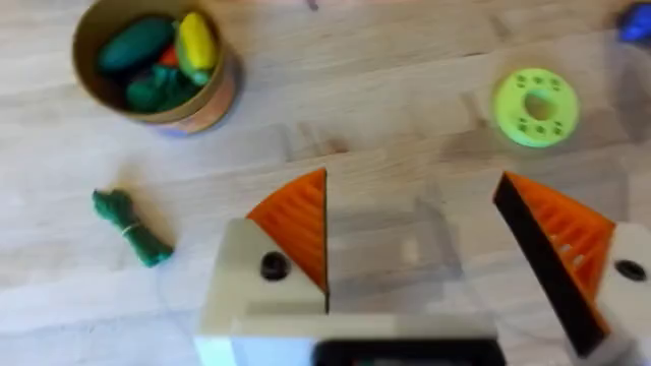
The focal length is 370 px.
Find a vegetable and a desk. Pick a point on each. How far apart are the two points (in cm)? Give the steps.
Vegetable: pixel (129, 226), depth ≈ 40.8 cm
Desk: pixel (387, 121), depth ≈ 45.1 cm
Gap in the image plane ≈ 31.6 cm
Depth gap = 45.1 − 40.8 = 4.3 cm
Total distance = √(gap in the image plane² + depth gap²) = √(31.6² + 4.3²) = 31.9 cm
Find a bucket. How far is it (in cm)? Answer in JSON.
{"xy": [153, 61], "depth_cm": 40.6}
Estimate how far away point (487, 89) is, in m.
0.46
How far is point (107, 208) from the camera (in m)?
0.41
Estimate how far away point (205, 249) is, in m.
0.41
